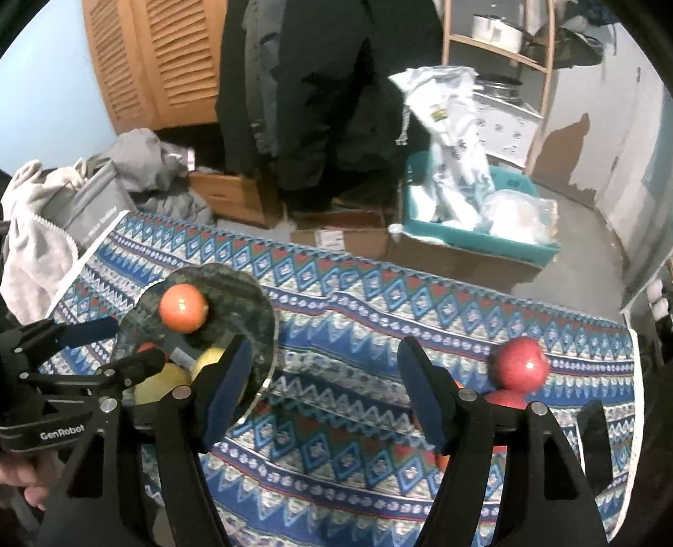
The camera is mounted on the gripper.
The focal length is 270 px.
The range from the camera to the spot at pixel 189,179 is eight hundred fifty-seven millimetres.
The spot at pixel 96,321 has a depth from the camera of one hundred forty-six millimetres.
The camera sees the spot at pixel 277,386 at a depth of two hundred seventy-two millimetres.
